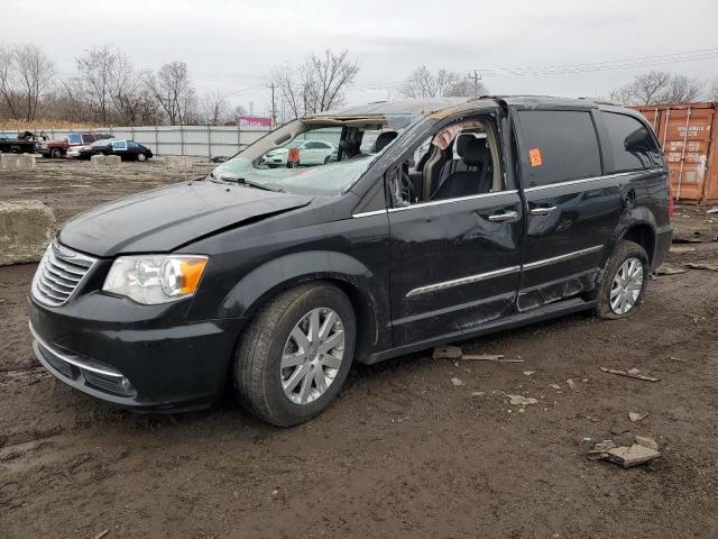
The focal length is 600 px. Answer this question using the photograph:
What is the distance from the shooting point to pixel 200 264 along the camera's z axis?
280 cm

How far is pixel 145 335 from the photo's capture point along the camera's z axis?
2.71 meters

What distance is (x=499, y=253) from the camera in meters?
3.94

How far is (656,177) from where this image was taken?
17.0ft

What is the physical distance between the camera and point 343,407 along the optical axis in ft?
11.4

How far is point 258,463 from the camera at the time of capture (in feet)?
9.45

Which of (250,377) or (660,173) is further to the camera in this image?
(660,173)

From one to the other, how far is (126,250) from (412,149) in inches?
68.8

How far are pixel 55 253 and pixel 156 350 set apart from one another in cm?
99

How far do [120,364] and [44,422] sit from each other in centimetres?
84

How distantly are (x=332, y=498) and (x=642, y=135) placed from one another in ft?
14.0

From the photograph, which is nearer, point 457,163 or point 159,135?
point 457,163

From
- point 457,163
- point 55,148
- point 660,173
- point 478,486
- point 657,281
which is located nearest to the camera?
point 478,486

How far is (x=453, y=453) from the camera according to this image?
301 centimetres

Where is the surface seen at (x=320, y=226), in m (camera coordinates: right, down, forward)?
(-0.20, -0.23, 3.16)

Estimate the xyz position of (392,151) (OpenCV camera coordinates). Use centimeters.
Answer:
(20, -70, 356)

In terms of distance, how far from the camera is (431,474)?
9.24 ft

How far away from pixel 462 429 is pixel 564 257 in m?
1.79

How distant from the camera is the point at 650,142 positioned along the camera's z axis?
5289 mm

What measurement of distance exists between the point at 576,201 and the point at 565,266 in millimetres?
486

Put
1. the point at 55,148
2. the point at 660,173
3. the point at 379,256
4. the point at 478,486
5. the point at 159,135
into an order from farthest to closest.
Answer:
the point at 159,135, the point at 55,148, the point at 660,173, the point at 379,256, the point at 478,486

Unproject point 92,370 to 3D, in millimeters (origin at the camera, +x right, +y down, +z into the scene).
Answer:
(-1261, 475, 2832)

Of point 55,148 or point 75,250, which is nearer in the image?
point 75,250
